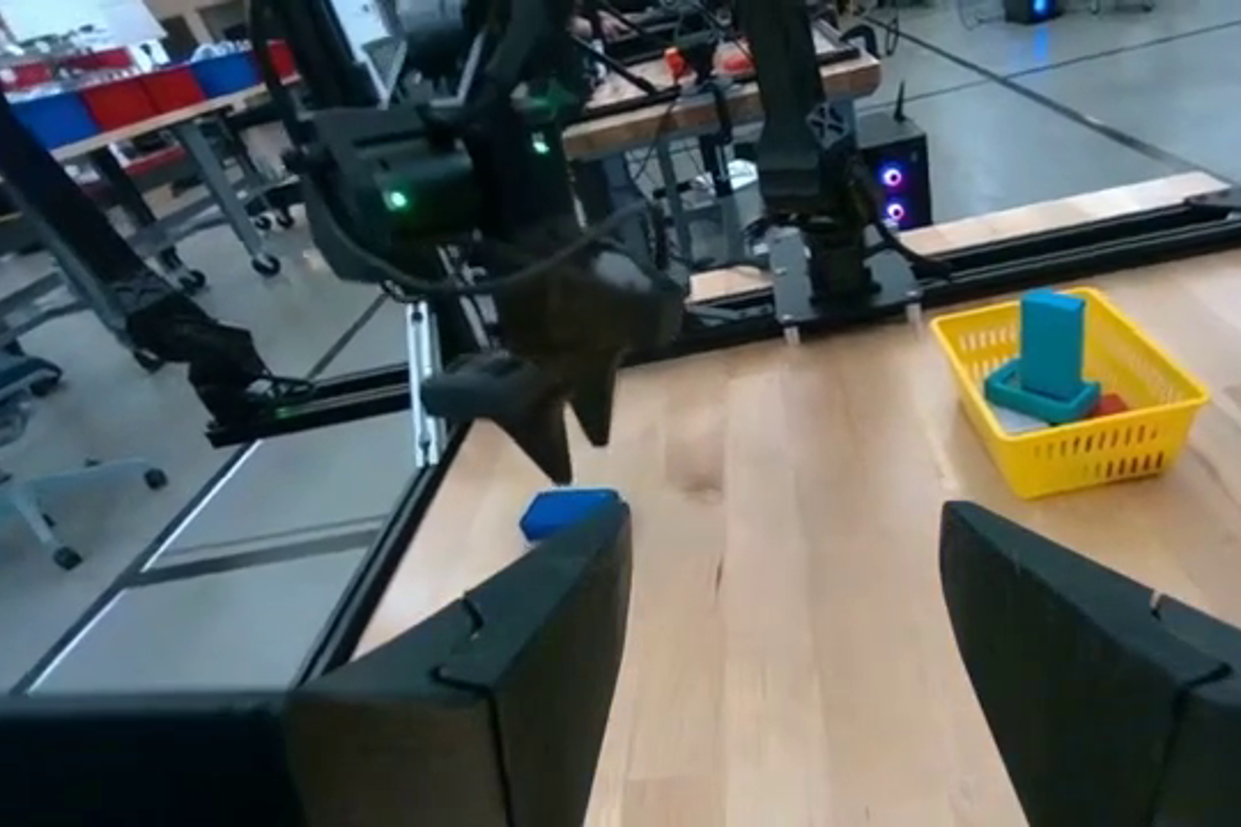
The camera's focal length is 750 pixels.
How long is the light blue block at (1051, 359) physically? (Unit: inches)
2.6 in
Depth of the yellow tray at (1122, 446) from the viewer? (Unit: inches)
16.0 in
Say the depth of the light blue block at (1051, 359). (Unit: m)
0.450 m
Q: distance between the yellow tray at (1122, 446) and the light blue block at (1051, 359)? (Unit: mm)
70 mm
